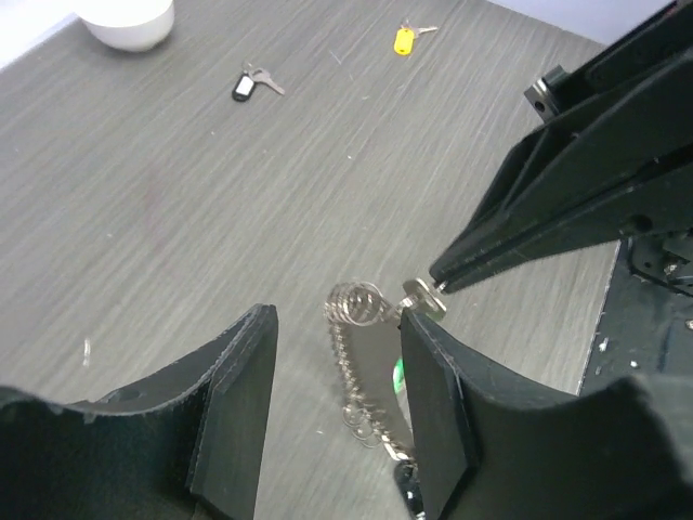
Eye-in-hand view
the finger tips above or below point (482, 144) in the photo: below
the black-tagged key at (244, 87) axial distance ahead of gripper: 39.3 cm
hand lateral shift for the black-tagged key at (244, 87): 11.4 cm left
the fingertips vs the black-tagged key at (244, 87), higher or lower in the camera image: lower
